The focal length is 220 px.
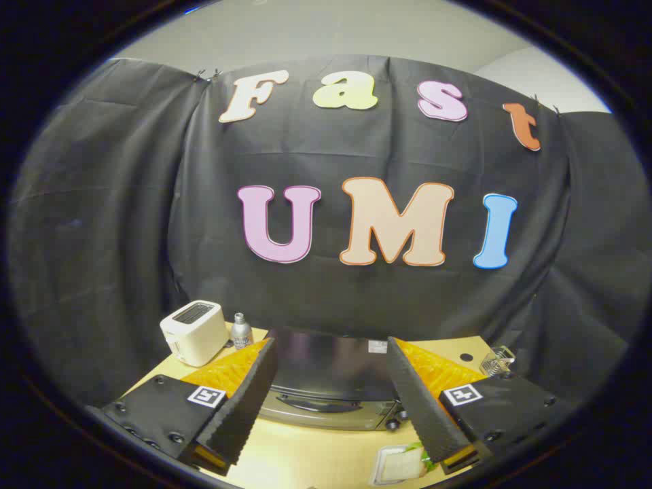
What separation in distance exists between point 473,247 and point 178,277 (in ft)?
3.875

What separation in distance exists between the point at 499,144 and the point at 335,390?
0.976 m

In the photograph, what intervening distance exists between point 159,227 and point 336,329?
860 millimetres

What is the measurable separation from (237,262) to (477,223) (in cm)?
87.0

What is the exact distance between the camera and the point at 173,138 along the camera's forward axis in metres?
0.682

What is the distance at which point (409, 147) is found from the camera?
0.618 meters

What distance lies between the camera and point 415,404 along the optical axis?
69 millimetres

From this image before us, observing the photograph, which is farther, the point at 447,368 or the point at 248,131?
the point at 248,131

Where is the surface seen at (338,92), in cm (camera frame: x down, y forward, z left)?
(-63.9, 62.4, -3.5)

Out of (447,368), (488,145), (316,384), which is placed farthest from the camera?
(488,145)

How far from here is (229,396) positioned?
0.212 ft

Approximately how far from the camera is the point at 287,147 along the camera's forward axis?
68.8 cm

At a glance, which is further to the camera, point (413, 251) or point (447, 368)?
point (413, 251)

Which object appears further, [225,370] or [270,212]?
[270,212]

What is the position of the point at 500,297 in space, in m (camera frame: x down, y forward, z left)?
(0.227, 0.633, -0.666)

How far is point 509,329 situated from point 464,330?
0.279m

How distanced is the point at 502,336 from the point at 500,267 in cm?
40.4

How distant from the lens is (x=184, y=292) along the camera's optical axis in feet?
2.771

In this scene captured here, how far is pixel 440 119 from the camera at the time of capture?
1.904 ft

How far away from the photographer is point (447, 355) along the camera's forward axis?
1.956 feet

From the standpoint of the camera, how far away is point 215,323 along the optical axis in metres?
0.590

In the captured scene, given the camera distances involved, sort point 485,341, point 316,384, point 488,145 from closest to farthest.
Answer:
point 316,384
point 488,145
point 485,341

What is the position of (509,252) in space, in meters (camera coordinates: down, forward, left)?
(0.026, 0.606, -0.662)
